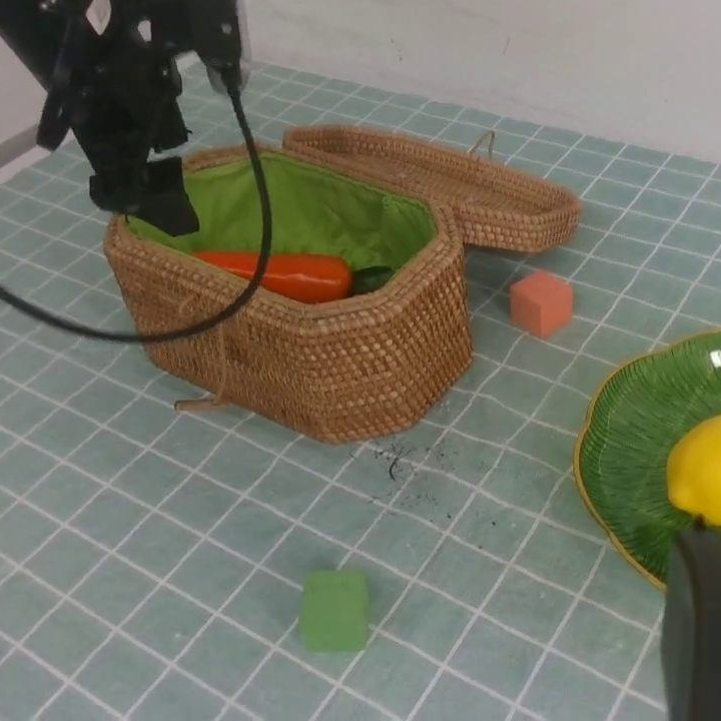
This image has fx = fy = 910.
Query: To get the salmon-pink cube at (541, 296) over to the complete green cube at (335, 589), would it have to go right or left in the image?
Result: left
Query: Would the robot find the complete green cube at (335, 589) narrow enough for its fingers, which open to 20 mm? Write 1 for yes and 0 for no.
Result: 0
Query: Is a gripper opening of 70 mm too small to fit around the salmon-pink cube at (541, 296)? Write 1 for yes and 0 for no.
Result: 0
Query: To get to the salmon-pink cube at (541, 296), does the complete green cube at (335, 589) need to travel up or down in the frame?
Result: up
